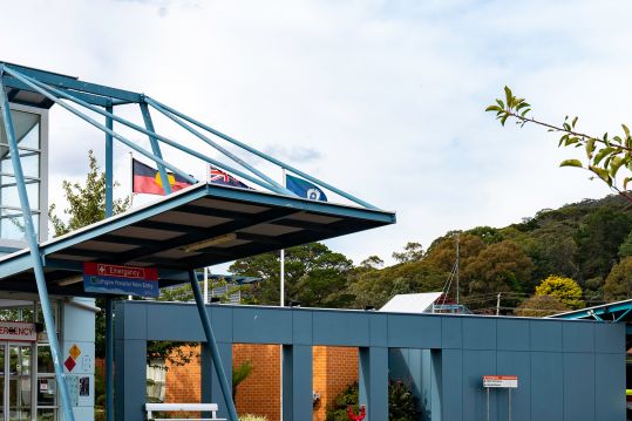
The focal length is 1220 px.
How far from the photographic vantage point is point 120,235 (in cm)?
2319

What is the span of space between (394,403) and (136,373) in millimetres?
9182

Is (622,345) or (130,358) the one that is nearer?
(130,358)

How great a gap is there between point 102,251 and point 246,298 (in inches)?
1660

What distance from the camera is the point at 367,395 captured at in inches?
1339

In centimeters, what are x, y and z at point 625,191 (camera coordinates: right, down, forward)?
(237, -14, 945)

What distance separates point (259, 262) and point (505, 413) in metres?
36.4

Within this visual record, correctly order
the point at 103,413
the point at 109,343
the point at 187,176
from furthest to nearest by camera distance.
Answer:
the point at 103,413, the point at 109,343, the point at 187,176

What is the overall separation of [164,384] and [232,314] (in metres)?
10.6

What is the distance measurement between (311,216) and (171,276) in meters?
6.11

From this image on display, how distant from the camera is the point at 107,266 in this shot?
25120mm

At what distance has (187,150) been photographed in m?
22.8

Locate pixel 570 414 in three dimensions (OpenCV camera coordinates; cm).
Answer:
(770, 618, 3715)

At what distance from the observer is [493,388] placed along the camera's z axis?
35987 mm

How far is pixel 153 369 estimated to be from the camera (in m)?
44.5

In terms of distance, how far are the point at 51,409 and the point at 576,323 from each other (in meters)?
17.1

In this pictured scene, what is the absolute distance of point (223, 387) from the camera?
2714cm

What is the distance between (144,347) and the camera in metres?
31.1

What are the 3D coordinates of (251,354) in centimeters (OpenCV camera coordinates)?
(-202, 452, 3822)

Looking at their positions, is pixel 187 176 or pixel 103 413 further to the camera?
pixel 103 413

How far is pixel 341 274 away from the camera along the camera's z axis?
76026 mm

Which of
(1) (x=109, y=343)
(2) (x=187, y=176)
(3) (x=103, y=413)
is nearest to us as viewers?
(2) (x=187, y=176)
